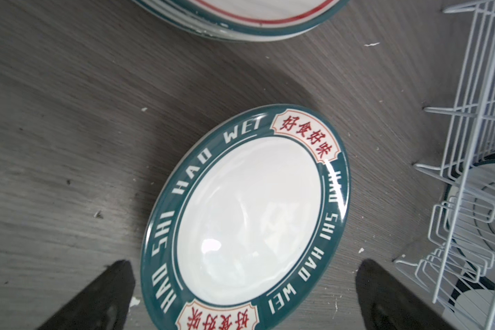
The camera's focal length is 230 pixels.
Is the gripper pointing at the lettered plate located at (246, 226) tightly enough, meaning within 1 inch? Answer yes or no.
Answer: no
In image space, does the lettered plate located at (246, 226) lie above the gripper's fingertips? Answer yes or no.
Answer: yes
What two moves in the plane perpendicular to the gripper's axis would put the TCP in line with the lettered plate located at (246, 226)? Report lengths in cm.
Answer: right by 0.5; down by 4.2
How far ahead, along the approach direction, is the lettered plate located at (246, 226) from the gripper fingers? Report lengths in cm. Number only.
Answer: 6.6
